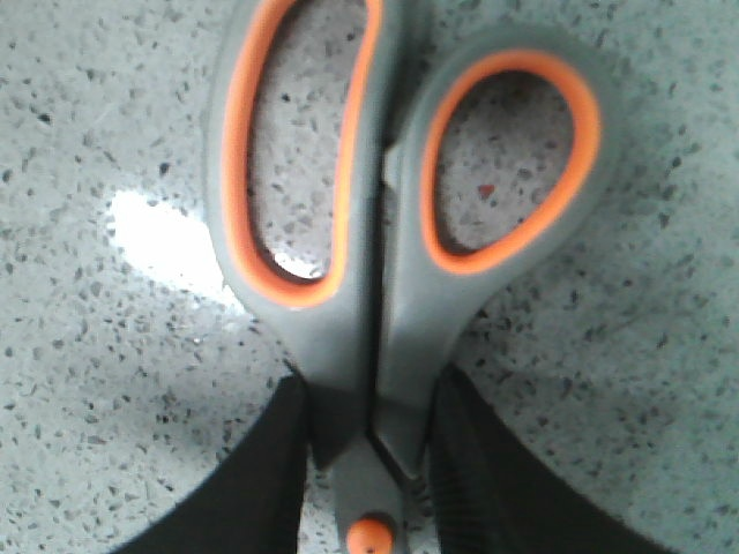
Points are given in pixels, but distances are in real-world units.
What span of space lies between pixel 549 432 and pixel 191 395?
0.076m

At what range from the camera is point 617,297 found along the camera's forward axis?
11.5 cm

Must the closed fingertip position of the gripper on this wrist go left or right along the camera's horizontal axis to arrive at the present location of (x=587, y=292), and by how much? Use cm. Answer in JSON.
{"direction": "right", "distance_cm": 4.3}

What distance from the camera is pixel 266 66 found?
106 mm

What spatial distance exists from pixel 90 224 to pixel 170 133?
0.025 metres

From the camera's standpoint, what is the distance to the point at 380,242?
4.35 inches

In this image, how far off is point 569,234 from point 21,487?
0.126m

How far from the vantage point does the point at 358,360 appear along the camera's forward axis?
10.7cm

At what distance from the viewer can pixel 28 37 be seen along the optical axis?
0.109m

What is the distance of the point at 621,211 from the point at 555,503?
0.064 meters

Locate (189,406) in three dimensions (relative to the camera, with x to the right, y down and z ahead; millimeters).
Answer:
(-39, 30, 120)

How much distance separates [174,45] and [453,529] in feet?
0.329

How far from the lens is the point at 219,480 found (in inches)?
3.06

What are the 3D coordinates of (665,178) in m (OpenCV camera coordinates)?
(0.057, -0.017, 0.112)

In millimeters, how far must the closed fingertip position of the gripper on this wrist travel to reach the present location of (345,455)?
10

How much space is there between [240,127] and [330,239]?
0.027 m

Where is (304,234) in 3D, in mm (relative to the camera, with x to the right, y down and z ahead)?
(-14, -6, 111)

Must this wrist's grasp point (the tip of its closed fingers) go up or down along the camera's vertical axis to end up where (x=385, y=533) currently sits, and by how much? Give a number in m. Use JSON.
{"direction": "down", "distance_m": 0.022}

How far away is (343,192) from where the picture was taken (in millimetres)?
105

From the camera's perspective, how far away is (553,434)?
12.0 centimetres

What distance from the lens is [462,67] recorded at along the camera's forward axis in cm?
9.8

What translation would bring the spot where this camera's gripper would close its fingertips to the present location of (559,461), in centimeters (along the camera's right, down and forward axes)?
(3.9, 1.0, 0.4)
